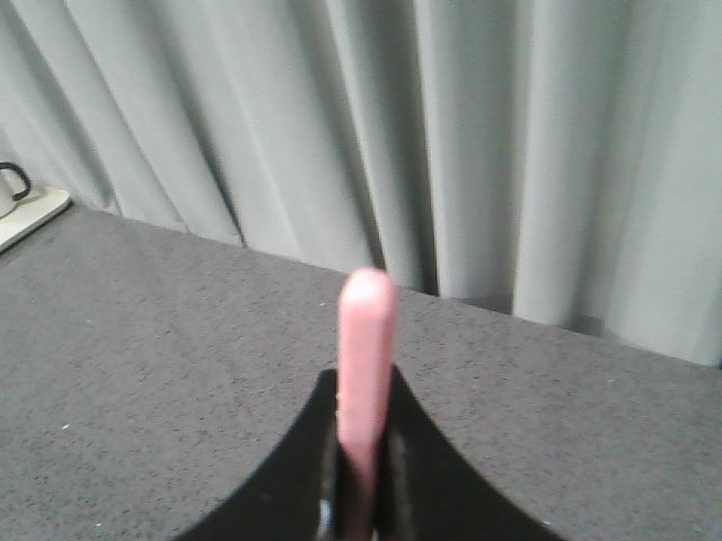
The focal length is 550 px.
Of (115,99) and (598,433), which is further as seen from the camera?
(115,99)

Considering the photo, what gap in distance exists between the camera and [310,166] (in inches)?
22.62

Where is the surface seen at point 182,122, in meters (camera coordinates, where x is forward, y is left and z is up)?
(0.637, 0.200, 0.155)

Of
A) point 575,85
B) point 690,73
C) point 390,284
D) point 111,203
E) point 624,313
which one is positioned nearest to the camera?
point 390,284

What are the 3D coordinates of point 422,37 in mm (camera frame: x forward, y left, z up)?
(435, -51, 171)

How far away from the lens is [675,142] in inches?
16.24

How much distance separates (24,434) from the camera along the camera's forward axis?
0.55 meters

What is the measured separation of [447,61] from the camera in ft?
1.46

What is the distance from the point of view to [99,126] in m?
0.70

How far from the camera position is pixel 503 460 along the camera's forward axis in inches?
18.09

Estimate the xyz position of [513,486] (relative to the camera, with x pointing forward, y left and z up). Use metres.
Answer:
(0.441, -0.123, -0.181)

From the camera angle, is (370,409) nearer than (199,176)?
Yes

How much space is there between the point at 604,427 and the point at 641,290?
0.13 m

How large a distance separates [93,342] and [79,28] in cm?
34.1

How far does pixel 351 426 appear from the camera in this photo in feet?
0.28

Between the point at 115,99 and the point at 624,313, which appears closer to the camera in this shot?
the point at 624,313

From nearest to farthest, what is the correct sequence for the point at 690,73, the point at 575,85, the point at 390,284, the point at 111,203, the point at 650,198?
the point at 390,284 < the point at 690,73 < the point at 575,85 < the point at 650,198 < the point at 111,203

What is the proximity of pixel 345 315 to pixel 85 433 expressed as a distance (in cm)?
55.7

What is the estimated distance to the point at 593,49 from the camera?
1.291 feet

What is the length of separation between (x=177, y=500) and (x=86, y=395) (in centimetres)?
17.8

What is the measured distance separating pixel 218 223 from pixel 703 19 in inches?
21.82

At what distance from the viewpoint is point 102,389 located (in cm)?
58.1

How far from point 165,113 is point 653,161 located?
0.49 metres
